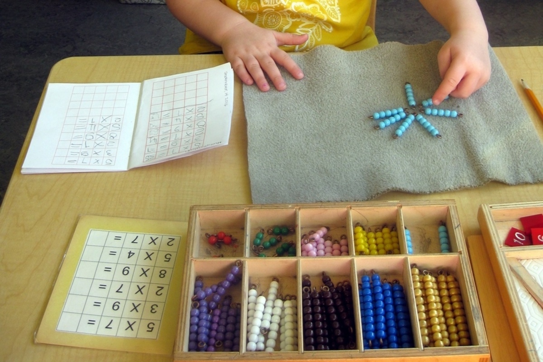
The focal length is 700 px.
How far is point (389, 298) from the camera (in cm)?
71.1
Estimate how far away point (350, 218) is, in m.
0.741
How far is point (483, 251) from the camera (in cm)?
74.1
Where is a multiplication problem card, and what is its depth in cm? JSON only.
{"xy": [117, 286], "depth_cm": 74.5}
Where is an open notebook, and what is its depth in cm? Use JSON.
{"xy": [130, 121], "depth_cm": 87.4}
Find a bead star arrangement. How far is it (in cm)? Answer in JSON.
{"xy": [413, 116], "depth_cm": 83.6}
